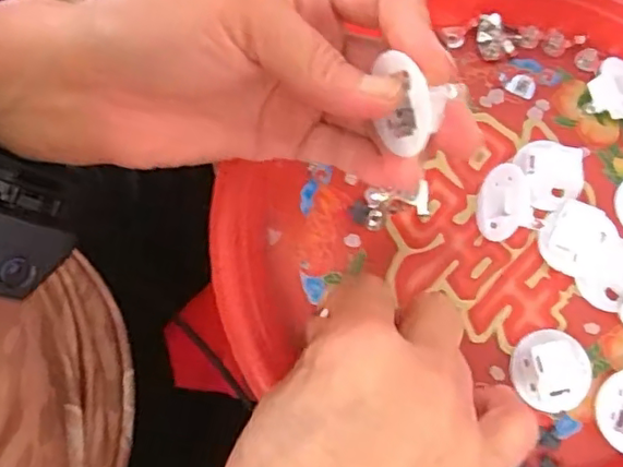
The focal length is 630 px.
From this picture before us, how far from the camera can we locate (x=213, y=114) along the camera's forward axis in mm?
216

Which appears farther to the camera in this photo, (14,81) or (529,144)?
(529,144)

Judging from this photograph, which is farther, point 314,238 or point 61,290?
point 61,290

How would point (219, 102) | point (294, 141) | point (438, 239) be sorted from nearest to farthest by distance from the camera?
point (219, 102) → point (294, 141) → point (438, 239)

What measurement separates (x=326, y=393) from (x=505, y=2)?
0.209m

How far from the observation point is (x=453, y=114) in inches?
7.80

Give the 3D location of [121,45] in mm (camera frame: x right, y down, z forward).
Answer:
(-57, -58, 199)

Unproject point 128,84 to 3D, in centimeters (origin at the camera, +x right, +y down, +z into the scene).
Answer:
(-5.6, -4.6, 20.2)

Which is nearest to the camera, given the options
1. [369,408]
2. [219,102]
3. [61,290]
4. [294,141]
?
[369,408]

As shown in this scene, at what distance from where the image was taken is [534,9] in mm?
291

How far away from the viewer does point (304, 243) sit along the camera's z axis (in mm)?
283

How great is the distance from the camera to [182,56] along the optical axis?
0.195 metres

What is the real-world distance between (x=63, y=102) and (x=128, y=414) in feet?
0.687

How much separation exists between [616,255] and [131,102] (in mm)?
202

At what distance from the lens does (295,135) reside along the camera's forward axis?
24.6 centimetres

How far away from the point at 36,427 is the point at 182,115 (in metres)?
0.171

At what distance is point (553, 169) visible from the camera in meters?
0.276

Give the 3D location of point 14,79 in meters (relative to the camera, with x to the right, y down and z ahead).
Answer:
(-0.095, -0.051, 0.217)

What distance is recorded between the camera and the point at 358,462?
172 mm

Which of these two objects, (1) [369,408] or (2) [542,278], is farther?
(2) [542,278]

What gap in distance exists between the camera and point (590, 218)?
26.2 centimetres

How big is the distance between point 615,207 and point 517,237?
0.164ft

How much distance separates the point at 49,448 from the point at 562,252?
0.242 metres
